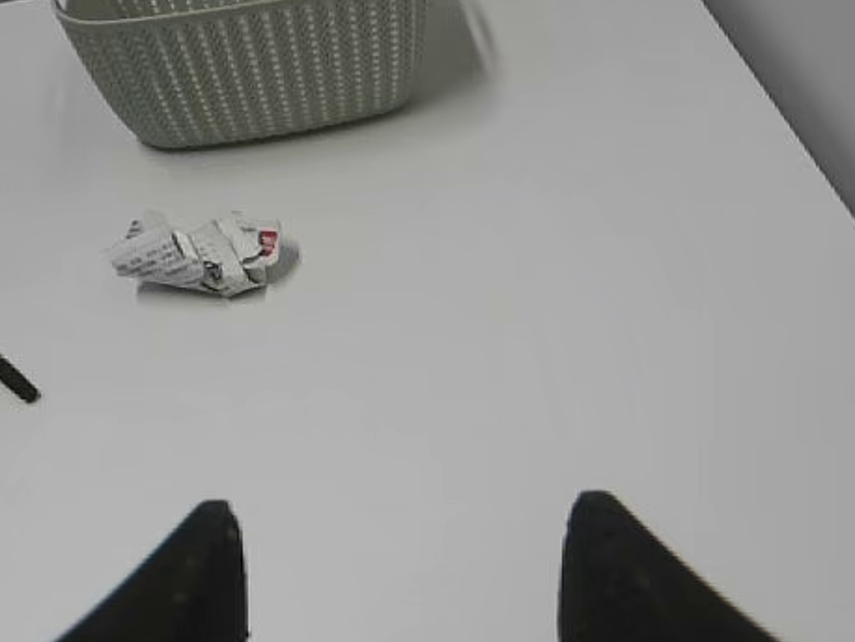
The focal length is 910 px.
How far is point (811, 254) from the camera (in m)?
0.428
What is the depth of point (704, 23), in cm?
54.1
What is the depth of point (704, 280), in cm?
42.4
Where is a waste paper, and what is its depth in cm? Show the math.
Location: (200, 254)
Opposite edges: (111, 256), (279, 256)
Size in pixels = 279 - 111 = 168 px
Actual size ≈ 7.7 cm
Depth = focal length × actual size / size in pixels = 910 × 7.7 / 168 = 41.7 cm
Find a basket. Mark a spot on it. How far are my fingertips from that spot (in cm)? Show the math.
Where the fingertips would meet: at (405, 570), depth ≈ 12.1 cm
Basket: at (241, 49), depth ≈ 45.5 cm
Forward = object depth - fingertip depth = 45.5 - 12.1 = 33.4 cm
Right of the fingertips ≈ -8.4 cm
Down from the fingertips ≈ -18.8 cm
Total distance = √(forward² + right² + down²) = √(33.4² + (-8.4)² + (-18.8)²) = 39.2 cm
